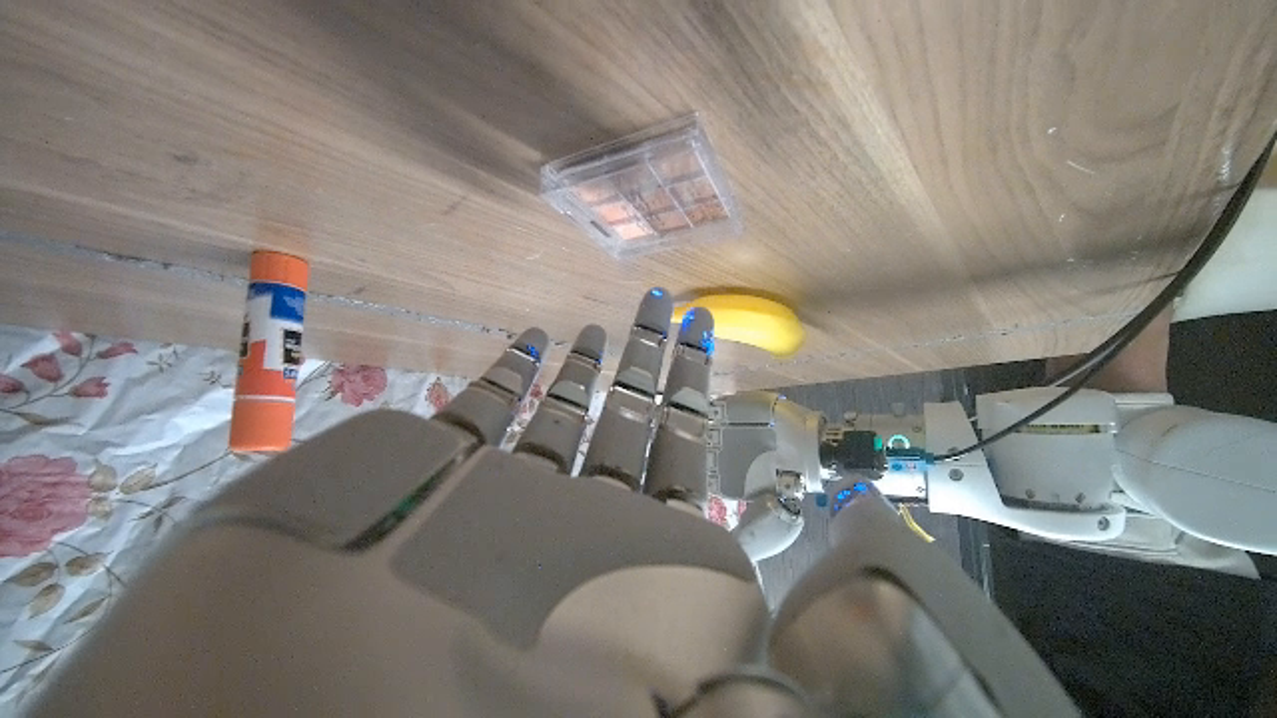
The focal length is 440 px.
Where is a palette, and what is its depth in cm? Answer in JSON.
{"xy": [635, 186], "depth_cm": 18.4}
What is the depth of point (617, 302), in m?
0.350
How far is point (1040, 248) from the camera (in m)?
0.269
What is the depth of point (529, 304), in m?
0.350
